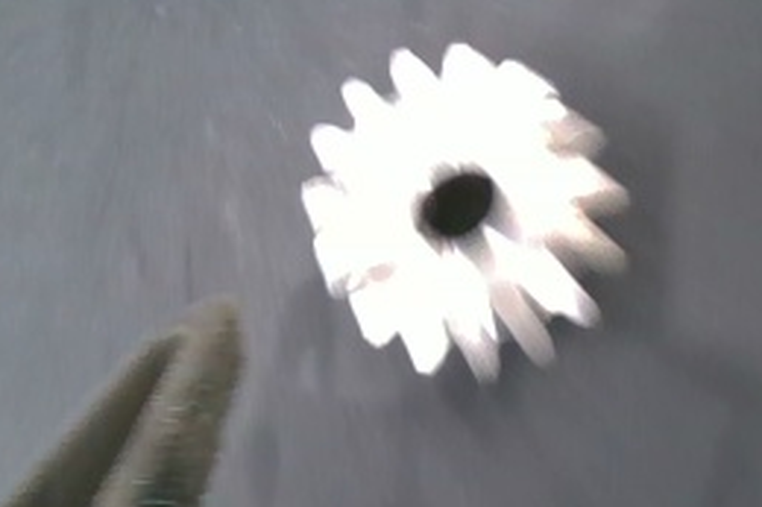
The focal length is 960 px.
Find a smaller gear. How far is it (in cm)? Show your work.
Position in the image: (414, 262)
Edges: (356, 79), (548, 316)
Apparent size = sqrt((548 - 356)**2 + (316 - 79)**2) = 305 px
Real size ~ 5.0 cm
Depth = focal length * real size / apparent size = 960 * 5.0 / 305 = 15.7 cm
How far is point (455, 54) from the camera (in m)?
0.16
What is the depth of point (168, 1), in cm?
17.5
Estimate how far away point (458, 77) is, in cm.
15.4
